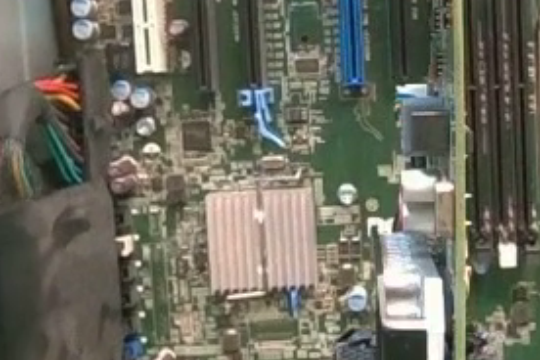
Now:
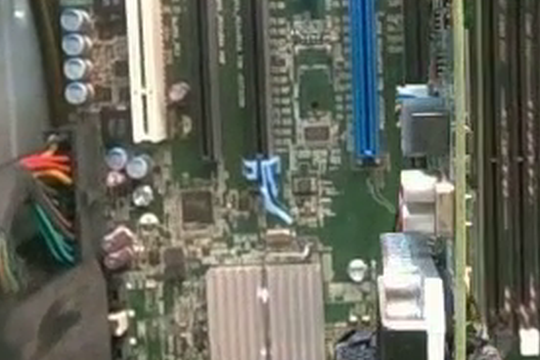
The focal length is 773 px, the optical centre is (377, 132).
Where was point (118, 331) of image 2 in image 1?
[124, 252]
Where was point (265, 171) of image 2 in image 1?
[259, 99]
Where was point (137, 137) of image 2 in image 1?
[140, 68]
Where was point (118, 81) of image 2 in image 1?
[121, 19]
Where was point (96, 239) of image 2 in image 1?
[103, 163]
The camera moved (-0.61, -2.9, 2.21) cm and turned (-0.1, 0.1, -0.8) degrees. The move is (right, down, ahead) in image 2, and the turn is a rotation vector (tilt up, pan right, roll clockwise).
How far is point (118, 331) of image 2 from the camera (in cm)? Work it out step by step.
Same point in image 1: (124, 252)
Lens distortion: small
With the camera's turn undone = (124, 252) rotated by (0.1, -0.1, 0.8) degrees = (121, 247)
Shift in y = 247 − 331 = -84 px
Pixels from centre = 247 − 132 = 115 px
Depth = (focal length × move down − pixels from centre × move ahead) ÷ shift = (773 × (-2.9) − 115 × 2.21) ÷ (-84) = (-2241.7 − 254.15) ÷ (-84) = -2495.85 ÷ (-84) = 29.7 cm
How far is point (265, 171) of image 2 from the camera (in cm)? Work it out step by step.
Same point in image 1: (259, 99)
Lens distortion: small
With the camera's turn undone = (259, 99) rotated by (0.1, -0.1, 0.8) degrees = (258, 96)
Shift in y = 96 − 171 = -75 px
Pixels from centre = 96 − 132 = -36 px
Depth = (focal length × move down − pixels from centre × move ahead) ÷ shift = (773 × (-2.9) − (-36) × 2.21) ÷ (-75) = (-2241.7 − (-79.56)) ÷ (-75) = -2162.14 ÷ (-75) = 28.8 cm
